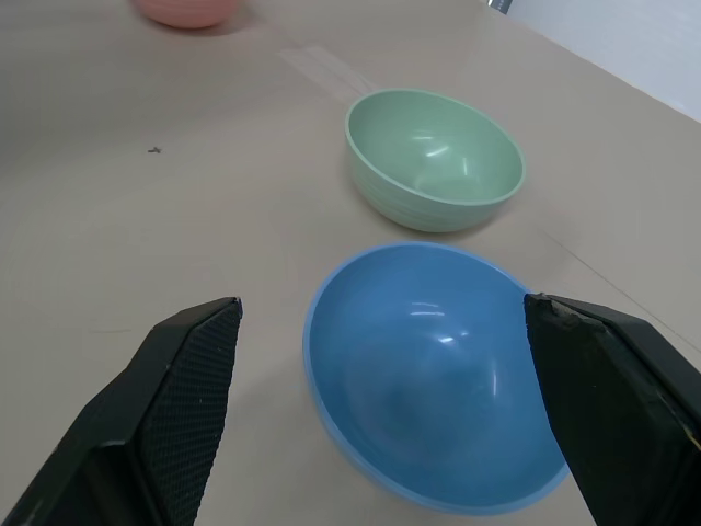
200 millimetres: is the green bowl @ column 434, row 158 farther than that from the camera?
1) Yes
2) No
1
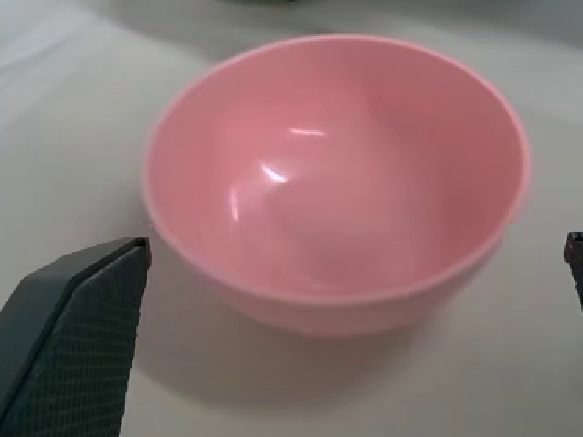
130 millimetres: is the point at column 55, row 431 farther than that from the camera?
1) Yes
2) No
2
